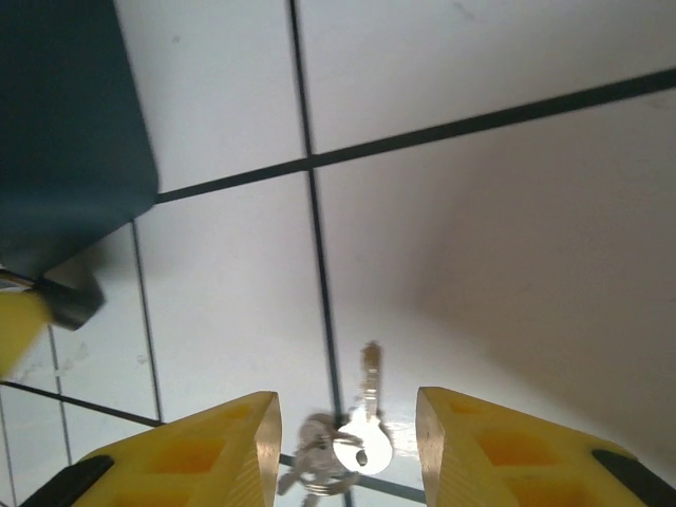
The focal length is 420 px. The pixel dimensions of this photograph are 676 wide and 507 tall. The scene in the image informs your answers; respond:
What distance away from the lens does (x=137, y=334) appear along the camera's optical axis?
19.1cm

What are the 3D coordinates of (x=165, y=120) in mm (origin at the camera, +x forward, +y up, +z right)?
(164, 54, -68)

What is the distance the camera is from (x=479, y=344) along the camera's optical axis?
0.105m

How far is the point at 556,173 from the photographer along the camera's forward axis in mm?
92

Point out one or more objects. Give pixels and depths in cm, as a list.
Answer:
- white tiled desk (475, 211): 10.3 cm
- key (365, 428): 12.7 cm

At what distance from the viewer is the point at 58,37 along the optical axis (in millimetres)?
148

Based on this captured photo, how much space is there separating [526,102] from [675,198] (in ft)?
0.117

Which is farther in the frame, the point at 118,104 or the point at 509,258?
the point at 118,104

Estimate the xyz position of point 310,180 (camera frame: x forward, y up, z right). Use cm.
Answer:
(12.9, 2.4, -0.9)

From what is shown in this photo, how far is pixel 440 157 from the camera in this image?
106 mm

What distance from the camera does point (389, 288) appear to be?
118mm

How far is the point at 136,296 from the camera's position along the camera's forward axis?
0.617ft

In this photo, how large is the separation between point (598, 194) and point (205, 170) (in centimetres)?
12.5

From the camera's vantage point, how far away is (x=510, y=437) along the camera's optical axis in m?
0.070

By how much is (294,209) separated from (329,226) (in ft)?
0.047

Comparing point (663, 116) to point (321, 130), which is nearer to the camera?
point (663, 116)

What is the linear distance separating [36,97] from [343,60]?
0.103 m

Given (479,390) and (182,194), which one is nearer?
(479,390)
